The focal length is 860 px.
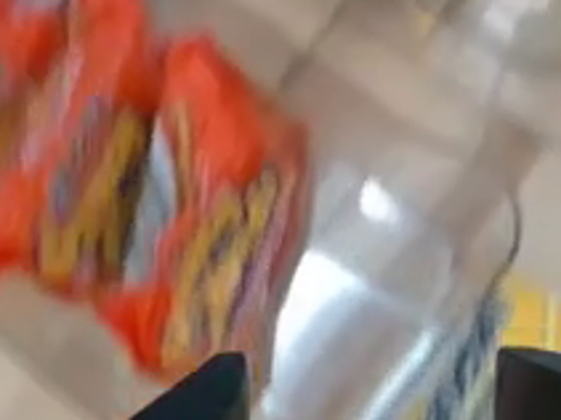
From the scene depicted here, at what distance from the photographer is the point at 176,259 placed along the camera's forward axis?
1.103 ft

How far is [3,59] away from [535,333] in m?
0.252

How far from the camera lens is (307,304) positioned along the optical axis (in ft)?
1.376

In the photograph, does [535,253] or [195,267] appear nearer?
[195,267]

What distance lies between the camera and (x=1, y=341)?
1.404 ft

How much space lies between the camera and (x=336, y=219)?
429mm

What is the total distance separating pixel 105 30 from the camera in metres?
0.348

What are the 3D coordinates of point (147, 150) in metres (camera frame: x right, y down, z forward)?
(-0.055, -0.024, 0.358)

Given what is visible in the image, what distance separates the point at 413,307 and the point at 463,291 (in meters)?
0.025

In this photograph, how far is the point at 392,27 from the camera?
0.452 meters

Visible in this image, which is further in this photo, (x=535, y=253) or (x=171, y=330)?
(x=535, y=253)

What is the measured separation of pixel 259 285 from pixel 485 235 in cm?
12.0

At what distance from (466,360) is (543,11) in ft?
0.628

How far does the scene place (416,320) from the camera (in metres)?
0.408

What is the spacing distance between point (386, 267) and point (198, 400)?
337 millimetres

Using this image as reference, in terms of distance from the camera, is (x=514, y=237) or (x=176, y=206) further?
(x=514, y=237)

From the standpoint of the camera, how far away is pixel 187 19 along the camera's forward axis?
46.4cm

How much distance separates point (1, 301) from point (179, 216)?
148mm

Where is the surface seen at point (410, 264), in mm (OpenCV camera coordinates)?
(64, 27, 420)

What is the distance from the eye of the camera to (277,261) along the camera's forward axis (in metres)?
0.384

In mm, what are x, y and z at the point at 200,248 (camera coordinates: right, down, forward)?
(-32, 16, 343)
